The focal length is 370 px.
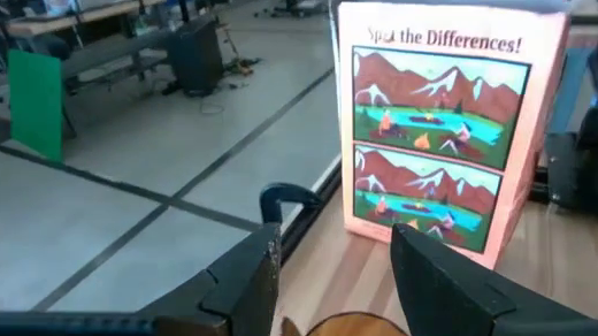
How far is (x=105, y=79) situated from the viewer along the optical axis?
11.801ft

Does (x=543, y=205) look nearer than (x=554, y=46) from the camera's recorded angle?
No

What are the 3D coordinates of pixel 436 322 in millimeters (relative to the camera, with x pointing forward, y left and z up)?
(76, -29, -32)

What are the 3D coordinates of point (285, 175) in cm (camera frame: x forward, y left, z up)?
(227.2, 7.9, -4.6)

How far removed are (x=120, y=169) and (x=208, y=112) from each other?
954mm

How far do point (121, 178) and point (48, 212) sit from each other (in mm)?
439

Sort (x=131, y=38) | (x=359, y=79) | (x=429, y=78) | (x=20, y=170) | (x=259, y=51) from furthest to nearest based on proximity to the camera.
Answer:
(x=259, y=51) → (x=131, y=38) → (x=20, y=170) → (x=359, y=79) → (x=429, y=78)

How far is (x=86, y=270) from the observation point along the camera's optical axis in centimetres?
175.5

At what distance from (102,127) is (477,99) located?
3395 millimetres

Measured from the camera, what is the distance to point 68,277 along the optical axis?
1732 millimetres

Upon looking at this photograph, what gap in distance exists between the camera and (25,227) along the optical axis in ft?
6.915

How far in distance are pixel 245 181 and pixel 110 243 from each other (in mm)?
794

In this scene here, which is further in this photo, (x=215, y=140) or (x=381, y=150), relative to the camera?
(x=215, y=140)

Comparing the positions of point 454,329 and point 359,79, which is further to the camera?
point 359,79

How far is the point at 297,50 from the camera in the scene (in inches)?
179.46

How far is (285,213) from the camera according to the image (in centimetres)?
58.6

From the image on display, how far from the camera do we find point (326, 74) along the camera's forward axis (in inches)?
149.42

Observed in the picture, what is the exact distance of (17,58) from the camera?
9.392ft

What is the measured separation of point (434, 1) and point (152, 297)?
1606 mm

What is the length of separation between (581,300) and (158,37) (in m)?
3.717

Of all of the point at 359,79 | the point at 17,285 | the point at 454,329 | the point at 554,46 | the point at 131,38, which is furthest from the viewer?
the point at 131,38

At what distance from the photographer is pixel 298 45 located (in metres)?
4.648

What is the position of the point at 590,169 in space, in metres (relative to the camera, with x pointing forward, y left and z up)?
(0.499, -0.401, -0.002)
